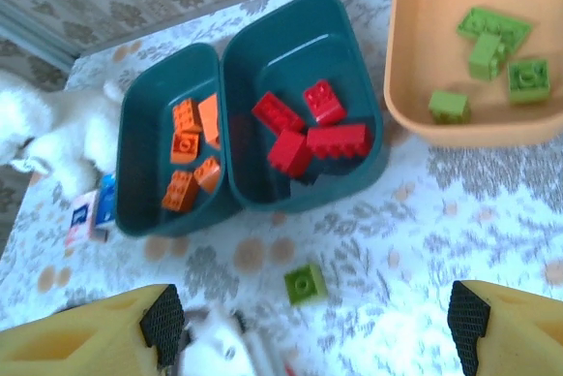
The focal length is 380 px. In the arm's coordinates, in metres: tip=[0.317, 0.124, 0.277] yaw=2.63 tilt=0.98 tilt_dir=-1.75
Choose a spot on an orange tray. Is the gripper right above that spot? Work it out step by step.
Orange tray: at (405, 69)
Going straight down, the gripper lands at: (455, 328)
Gap right in the picture ≈ -0.003 m
Gap up in the picture ≈ 0.239 m
Picture right, in the arm's axes = (cos(yaw), sin(yaw)) = (cos(2.63), sin(2.63)) = (-0.872, 0.490)
Picture up, in the arm's axes = (-sin(yaw), cos(yaw)) = (-0.490, -0.872)
Move = gap right * picture right + gap up * picture up = -0.003 * (-0.872, 0.490) + 0.239 * (-0.490, -0.872) = (-0.114, -0.210) m
Target = tip + move = (0.317, 0.124) + (-0.114, -0.210) = (0.203, -0.086) m
Length of the move = sqrt((-0.114)^2 + (-0.210)^2) = 0.239 m
Lined up (within 0.02 m)? 0.239 >= 0.02, so no
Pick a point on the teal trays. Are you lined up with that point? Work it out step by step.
Teal trays: at (289, 49)
Going straight down, the gripper lands at: (455, 328)
Gap right in the picture ≈ -0.147 m
Gap up in the picture ≈ 0.336 m
Picture right, in the arm's axes = (cos(yaw), sin(yaw)) = (cos(2.63), sin(2.63)) = (-0.872, 0.490)
Picture up, in the arm's axes = (-sin(yaw), cos(yaw)) = (-0.490, -0.872)
Move = gap right * picture right + gap up * picture up = -0.147 * (-0.872, 0.490) + 0.336 * (-0.490, -0.872) = (-0.036, -0.365) m
Target = tip + move = (0.317, 0.124) + (-0.036, -0.365) = (0.281, -0.241) m
Length of the move = sqrt((-0.036)^2 + (-0.365)^2) = 0.367 m
Lined up (within 0.02 m)? 0.367 >= 0.02, so no
